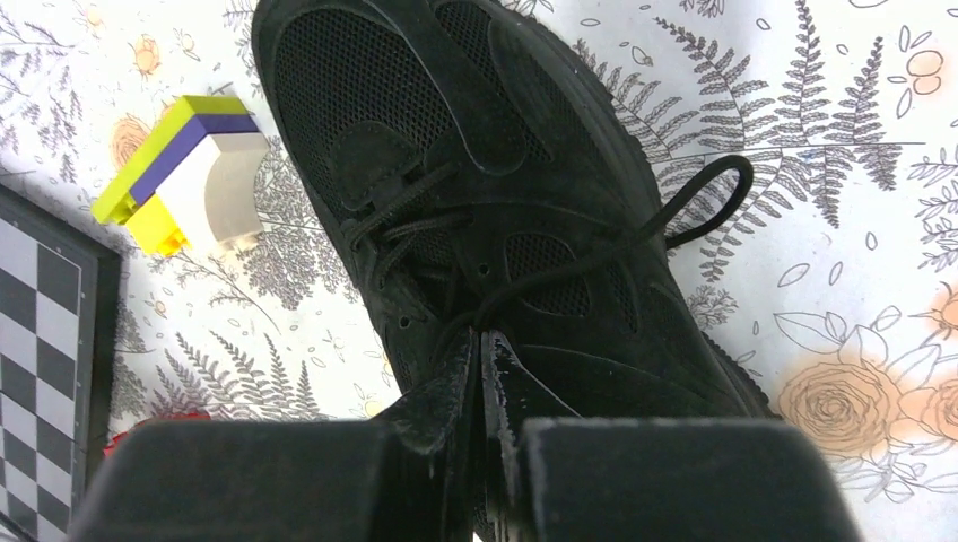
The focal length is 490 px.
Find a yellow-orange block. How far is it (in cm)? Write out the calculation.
Pixel: (150, 225)
Endpoints: (140, 208), (172, 255)
Size in pixels = sqrt((172 - 140)^2 + (255 - 208)^2) = 57 px
Actual size: about 2.7 cm
Depth = focal length * actual size / size in pixels = 490 * 2.7 / 57 = 23.2 cm
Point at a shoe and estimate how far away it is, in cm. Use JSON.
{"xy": [470, 163], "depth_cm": 14.6}
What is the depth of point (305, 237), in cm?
25.1
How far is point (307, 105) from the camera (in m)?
0.154
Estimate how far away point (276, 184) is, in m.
0.248
